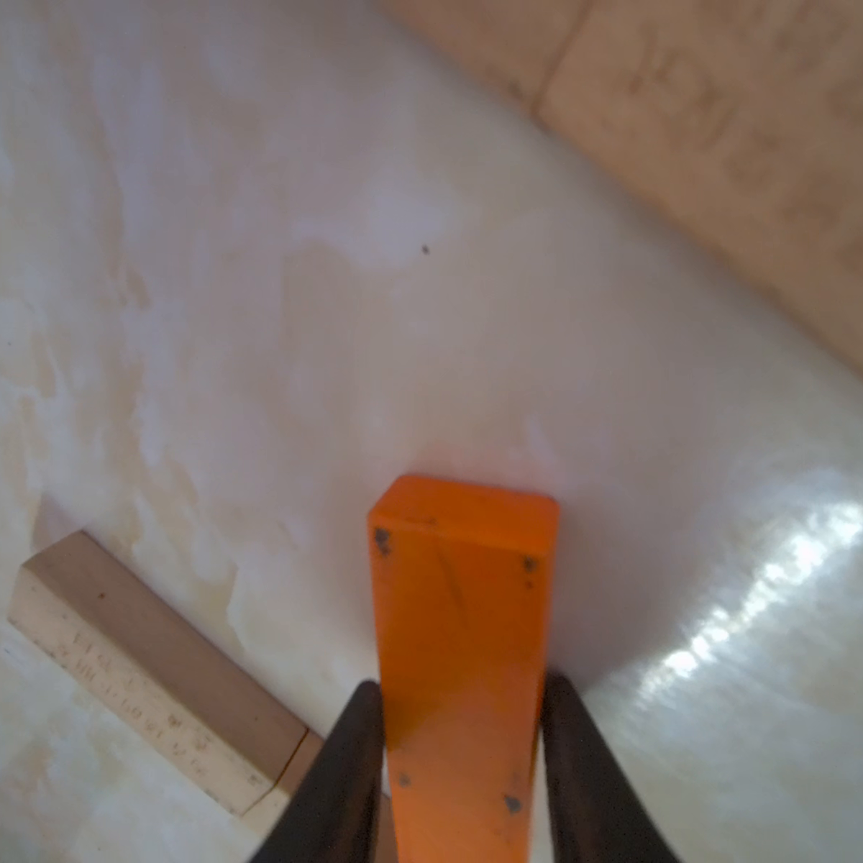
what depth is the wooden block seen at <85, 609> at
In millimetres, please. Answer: about 112 mm
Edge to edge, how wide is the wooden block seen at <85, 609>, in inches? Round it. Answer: about 1 in
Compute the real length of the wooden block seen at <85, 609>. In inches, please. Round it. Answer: about 3 in
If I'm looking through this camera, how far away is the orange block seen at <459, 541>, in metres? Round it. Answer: about 0.07 m
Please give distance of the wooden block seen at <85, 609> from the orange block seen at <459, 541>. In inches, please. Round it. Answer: about 4 in
